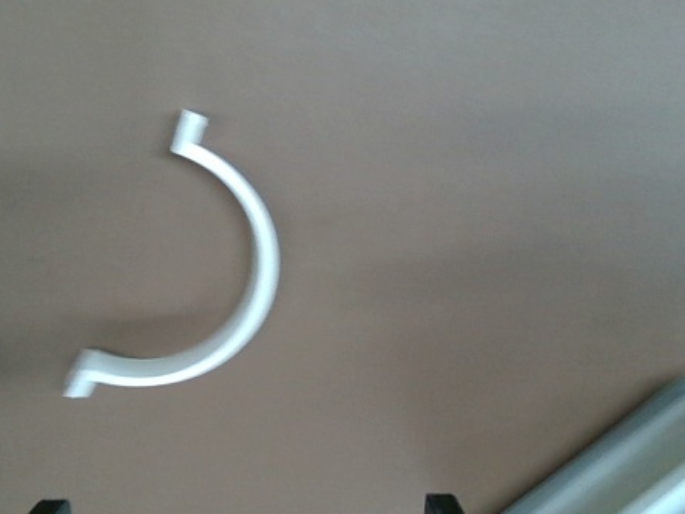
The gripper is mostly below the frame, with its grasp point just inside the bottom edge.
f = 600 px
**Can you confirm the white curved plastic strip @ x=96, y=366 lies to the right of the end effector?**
No

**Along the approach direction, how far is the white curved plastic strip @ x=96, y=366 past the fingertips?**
Roughly 22.1cm

